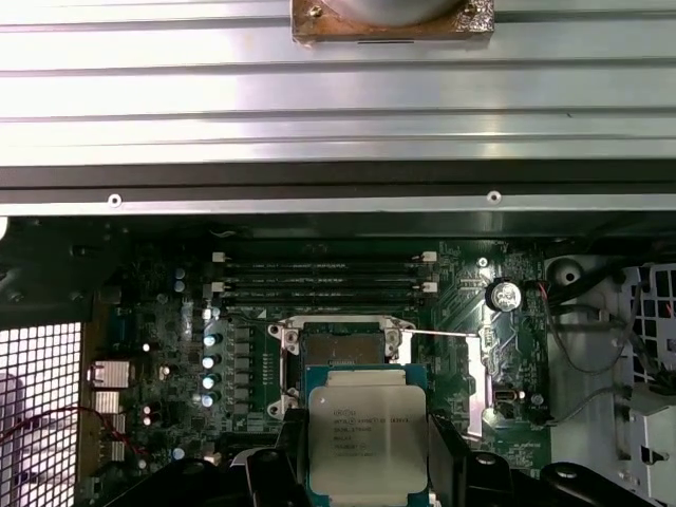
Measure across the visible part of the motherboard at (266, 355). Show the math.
Physical size ≈ 30.7 cm
Endpoints: (97, 356), (546, 354)
Size in pixels = √((546 − 97)² + (356 − 354)²) = 449 px
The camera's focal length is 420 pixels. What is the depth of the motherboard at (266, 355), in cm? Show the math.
Depth = focal length × physical size / size in pixels = 420 × 30.7 / 449 = 28.7 cm
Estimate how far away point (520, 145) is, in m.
0.321
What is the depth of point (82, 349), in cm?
26.3
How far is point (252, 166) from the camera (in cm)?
15.2
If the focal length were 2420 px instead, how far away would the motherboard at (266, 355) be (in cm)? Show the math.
Depth = focal length × physical size / size in pixels = 2420 × 30.7 / 449 = 165.5 cm
